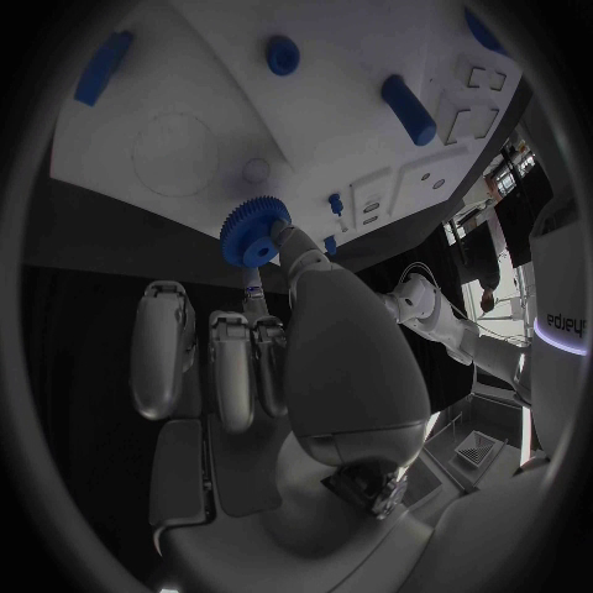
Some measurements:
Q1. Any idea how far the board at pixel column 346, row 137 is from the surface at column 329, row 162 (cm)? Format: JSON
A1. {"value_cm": 3.4}

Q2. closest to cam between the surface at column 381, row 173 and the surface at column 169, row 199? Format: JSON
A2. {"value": "surface at column 169, row 199"}

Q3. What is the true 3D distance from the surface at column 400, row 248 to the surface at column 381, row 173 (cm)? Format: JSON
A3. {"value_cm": 50.2}

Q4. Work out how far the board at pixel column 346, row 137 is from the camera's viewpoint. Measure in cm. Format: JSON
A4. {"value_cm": 9.7}

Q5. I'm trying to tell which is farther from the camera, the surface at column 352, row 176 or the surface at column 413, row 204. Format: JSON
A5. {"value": "surface at column 413, row 204"}

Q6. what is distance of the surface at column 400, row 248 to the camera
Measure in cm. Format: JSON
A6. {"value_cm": 54.2}

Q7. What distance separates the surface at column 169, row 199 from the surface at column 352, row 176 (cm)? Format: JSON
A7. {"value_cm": 17.7}

